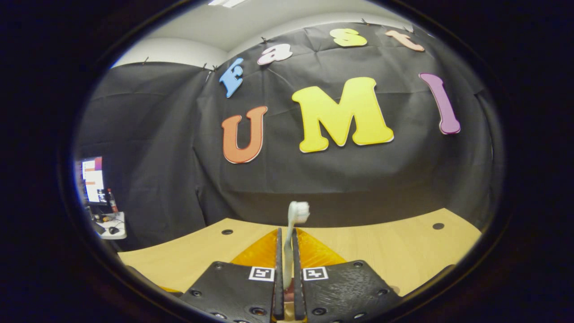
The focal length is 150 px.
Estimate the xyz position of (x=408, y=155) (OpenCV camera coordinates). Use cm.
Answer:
(41.0, -3.7, 37.6)

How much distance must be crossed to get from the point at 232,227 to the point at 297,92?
0.772 meters

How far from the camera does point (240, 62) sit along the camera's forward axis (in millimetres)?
801

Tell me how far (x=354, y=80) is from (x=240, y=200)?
82.5 cm

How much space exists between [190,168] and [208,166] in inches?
7.89

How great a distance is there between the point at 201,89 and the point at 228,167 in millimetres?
938

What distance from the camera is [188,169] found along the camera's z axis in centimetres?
82.0

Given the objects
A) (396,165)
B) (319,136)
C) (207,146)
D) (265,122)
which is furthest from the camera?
(207,146)

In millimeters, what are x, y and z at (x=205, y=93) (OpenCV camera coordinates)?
(-714, -695, 930)

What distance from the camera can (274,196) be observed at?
605 millimetres

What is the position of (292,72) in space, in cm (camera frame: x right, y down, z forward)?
(1.2, -54.2, 60.3)

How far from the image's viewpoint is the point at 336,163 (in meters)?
0.509

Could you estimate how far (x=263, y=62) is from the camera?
2.283 ft

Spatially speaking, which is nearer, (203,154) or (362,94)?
(362,94)

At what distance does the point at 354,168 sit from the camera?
1.571ft

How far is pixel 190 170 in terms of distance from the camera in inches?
32.73

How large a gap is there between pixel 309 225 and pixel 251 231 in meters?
0.248

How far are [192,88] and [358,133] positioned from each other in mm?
1335

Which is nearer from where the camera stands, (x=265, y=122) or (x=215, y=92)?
(x=265, y=122)

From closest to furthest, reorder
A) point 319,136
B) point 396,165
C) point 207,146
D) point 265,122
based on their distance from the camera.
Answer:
point 396,165 → point 319,136 → point 265,122 → point 207,146

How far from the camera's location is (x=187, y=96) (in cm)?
84.5

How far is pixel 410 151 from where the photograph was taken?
1.216 ft

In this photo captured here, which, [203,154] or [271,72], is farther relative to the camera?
[203,154]
